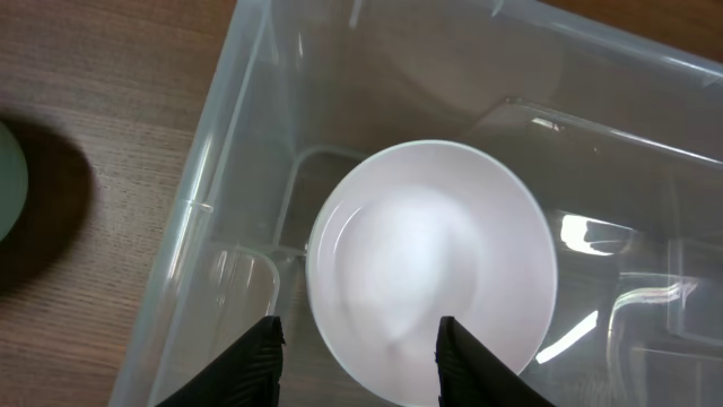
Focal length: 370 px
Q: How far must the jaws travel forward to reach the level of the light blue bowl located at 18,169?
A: Roughly 10.4 cm.
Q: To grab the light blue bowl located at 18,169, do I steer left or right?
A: Pretty sure it's left.
